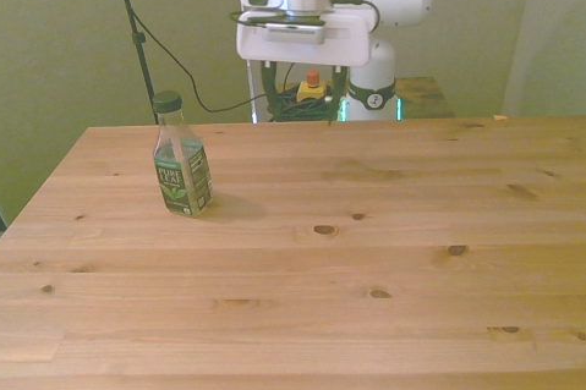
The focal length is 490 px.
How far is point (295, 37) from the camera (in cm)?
70.1
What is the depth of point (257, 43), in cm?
71.8
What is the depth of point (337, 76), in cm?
71.8
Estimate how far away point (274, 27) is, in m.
0.704
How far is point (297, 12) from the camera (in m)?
0.672
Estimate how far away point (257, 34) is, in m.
0.713
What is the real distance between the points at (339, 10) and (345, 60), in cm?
7.0
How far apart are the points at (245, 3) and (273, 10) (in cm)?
4.1
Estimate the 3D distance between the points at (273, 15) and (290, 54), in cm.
6.1
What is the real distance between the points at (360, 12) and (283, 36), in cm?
11.5
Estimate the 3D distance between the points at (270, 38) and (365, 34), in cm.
13.8
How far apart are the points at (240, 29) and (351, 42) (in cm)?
16.4
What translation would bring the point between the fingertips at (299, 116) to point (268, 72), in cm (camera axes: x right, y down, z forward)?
-4.7, -6.5, -3.2
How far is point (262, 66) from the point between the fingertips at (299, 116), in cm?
9.8
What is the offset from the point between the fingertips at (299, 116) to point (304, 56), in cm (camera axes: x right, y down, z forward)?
0.7, -8.2, -6.4
